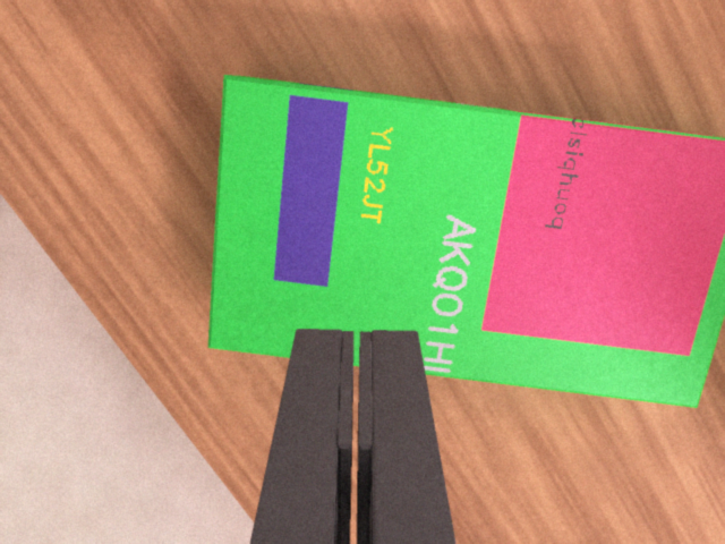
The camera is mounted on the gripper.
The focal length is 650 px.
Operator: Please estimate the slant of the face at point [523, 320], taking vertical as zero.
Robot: About 90 degrees
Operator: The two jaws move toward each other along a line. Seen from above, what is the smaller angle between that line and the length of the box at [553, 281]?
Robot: About 6 degrees
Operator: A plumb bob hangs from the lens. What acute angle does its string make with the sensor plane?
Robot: About 74 degrees
